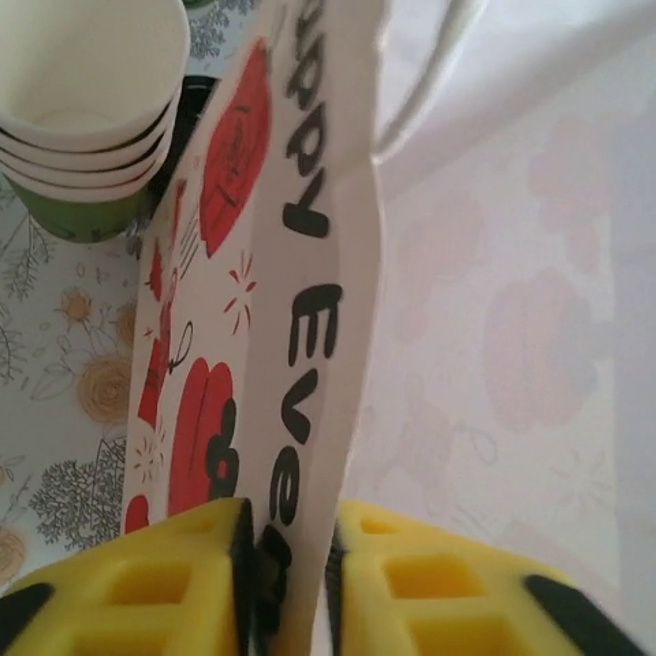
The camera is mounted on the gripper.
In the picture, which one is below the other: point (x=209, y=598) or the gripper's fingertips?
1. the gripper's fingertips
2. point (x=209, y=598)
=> 2.
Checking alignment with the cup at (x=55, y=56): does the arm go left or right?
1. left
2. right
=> 1.
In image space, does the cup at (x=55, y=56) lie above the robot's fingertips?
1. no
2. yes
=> 2.
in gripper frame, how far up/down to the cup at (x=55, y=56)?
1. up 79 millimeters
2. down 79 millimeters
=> 1.
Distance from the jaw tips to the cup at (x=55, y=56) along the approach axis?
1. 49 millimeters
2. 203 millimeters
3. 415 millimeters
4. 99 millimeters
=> 2.
